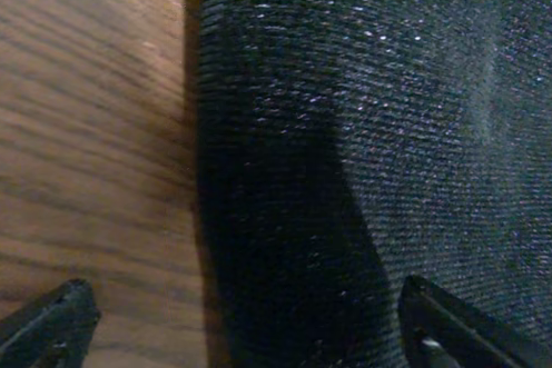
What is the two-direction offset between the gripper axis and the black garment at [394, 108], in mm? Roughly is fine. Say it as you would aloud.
Right fifty-nine millimetres, up thirty-three millimetres
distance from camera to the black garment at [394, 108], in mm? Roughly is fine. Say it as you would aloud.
One hundred thirty-four millimetres
